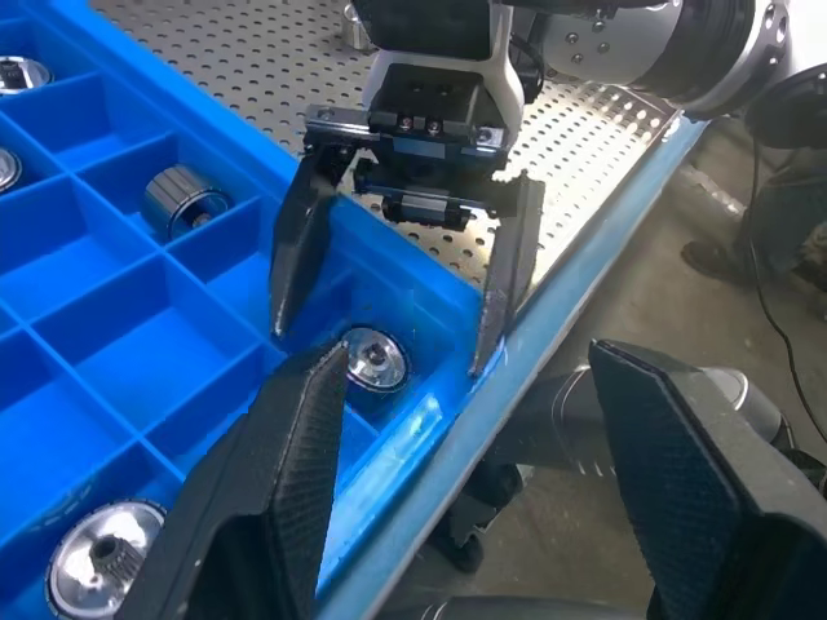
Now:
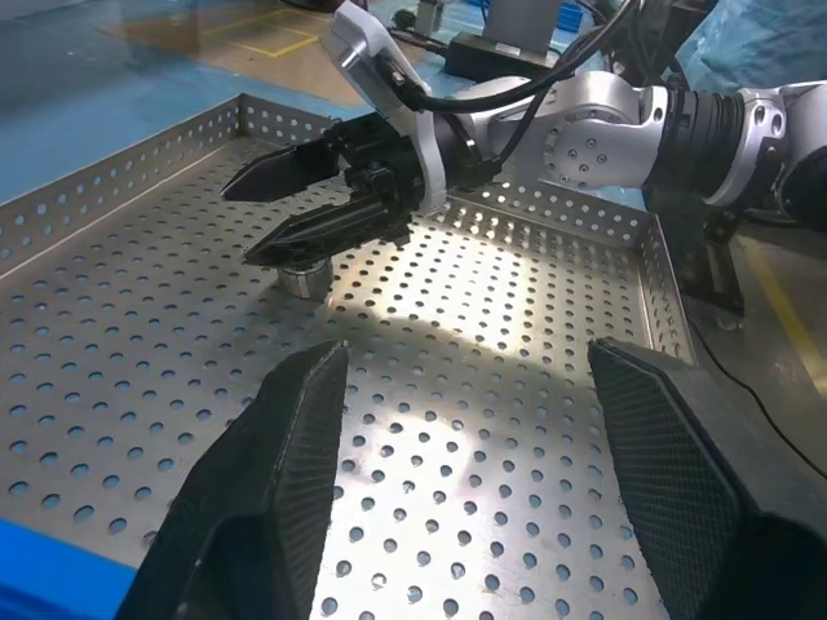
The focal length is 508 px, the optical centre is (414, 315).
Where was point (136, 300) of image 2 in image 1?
[236, 13]
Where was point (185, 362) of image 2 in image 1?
[253, 56]
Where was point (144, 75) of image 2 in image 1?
out of view
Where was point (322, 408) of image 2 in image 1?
on the gripper
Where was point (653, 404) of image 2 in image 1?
on the gripper
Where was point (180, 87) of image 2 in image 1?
out of view
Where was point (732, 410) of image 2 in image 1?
on the gripper
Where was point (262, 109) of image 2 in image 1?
out of view
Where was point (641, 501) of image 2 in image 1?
on the gripper
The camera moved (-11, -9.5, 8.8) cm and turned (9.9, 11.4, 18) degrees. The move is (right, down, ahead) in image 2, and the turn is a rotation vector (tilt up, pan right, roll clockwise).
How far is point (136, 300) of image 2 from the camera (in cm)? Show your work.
Same point in image 1: (236, 13)
Lens distortion: too large to triangulate
Depth by eye ≈ 28.8 cm
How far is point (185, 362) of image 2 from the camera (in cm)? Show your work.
Same point in image 1: (253, 56)
Lens distortion: small
Corrected for the turn = (253, 56) rotated by (-9.9, -11.4, -18) degrees = (85, 216)
Parallax in y = 216 - 362 = -146 px
Pixels from centre = 216 - 315 = -99 px
Depth = (focal length * move down - pixels from centre * move ahead) / parallax = (508 * (-9.5) - (-99) * 8.8) / (-146) = (-4826 - (-871.2)) / (-146) = -3954.8 / (-146) = 27.1 cm
